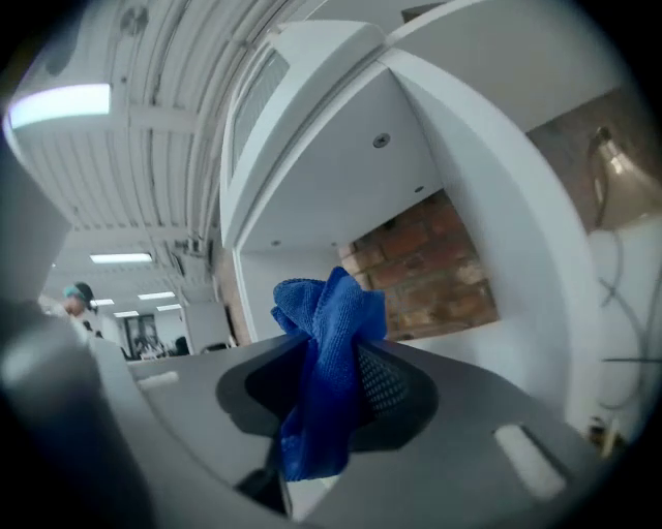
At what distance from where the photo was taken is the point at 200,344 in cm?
144.8

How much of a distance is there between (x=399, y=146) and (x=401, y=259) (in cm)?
27.8

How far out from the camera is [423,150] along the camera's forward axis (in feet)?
0.400

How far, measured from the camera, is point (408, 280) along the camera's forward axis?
344mm

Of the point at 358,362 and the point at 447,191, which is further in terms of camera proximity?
the point at 447,191

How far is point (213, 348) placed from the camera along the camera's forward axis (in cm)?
153.4

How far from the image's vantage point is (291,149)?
11.0 cm

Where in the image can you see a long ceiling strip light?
(62,104)

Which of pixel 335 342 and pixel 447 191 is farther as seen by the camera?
pixel 447 191

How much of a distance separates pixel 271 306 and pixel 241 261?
0.262 ft

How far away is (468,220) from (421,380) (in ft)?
0.683

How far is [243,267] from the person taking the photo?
0.212 metres

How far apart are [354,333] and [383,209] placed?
203 mm

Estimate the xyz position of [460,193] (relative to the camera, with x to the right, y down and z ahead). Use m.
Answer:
(0.130, -0.068, 0.122)

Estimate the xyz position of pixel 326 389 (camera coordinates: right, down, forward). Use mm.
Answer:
(-3, 77, 78)

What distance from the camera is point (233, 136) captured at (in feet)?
0.764

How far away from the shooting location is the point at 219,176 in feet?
4.106

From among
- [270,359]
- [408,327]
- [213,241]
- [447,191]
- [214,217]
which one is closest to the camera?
[270,359]
